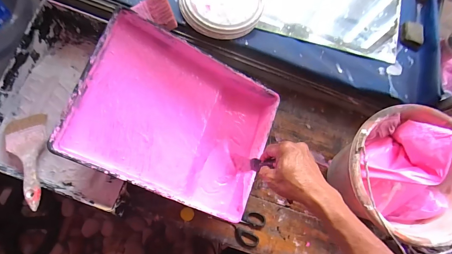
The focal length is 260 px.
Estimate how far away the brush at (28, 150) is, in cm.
47.9
